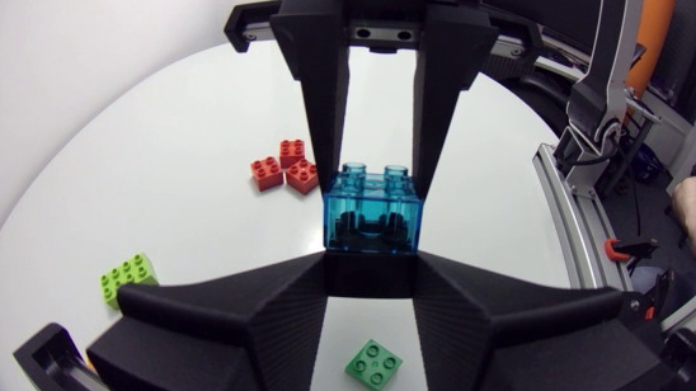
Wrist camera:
- What would you say the width of the blue brick is?
(1) 3.3 cm
(2) 1.6 cm
(3) 7.0 cm
- (1)
